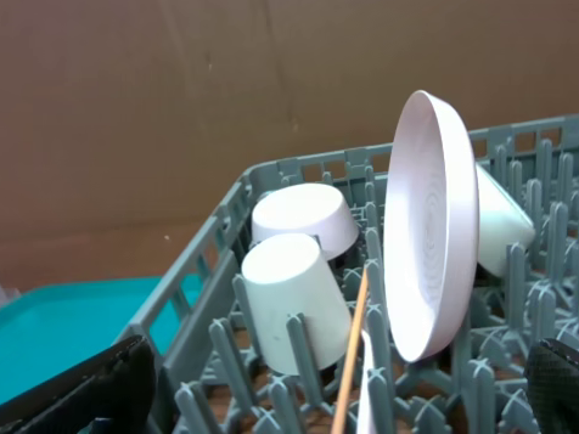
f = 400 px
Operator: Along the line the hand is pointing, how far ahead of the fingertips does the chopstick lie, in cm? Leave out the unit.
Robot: 15.1
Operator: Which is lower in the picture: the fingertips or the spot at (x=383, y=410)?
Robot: The spot at (x=383, y=410)
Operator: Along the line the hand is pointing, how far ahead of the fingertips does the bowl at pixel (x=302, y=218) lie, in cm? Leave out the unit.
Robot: 28.2
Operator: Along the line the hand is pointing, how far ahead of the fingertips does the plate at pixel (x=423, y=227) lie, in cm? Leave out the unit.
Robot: 20.8
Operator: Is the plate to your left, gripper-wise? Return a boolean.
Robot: False
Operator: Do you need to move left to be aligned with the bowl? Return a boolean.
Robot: True
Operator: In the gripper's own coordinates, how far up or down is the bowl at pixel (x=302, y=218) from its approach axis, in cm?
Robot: down: 9.6
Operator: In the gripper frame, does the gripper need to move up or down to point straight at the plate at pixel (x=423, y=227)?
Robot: down
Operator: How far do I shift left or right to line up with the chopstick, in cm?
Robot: right: 0.7
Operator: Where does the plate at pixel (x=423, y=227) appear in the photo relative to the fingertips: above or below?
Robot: Above
